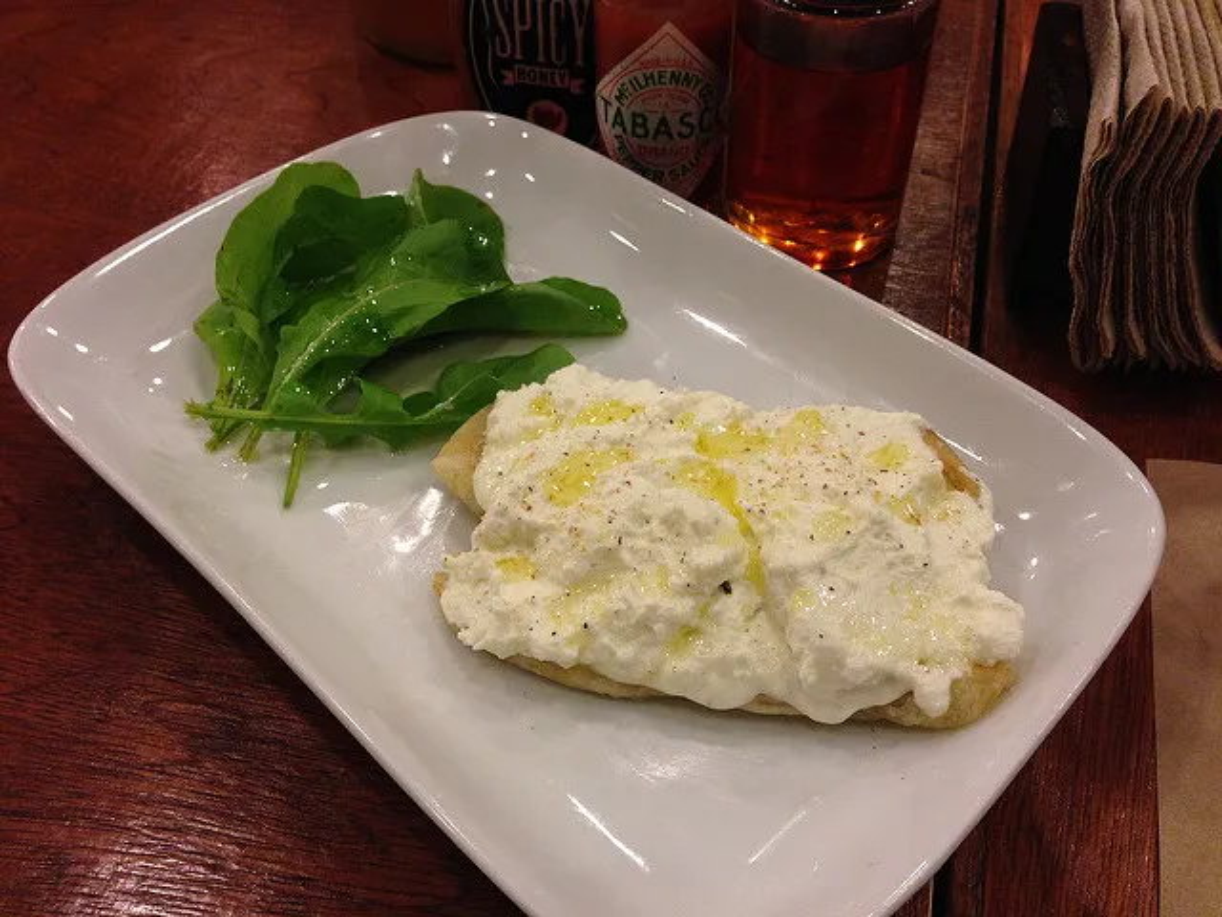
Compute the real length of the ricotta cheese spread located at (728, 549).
5.1 inches
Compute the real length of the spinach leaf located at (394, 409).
4.2 inches
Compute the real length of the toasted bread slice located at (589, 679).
5.7 inches
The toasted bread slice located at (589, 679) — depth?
14.4 inches
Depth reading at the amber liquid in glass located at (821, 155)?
18.0 inches
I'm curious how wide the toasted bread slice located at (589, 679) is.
3.5 inches
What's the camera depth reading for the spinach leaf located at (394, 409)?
16.5 inches
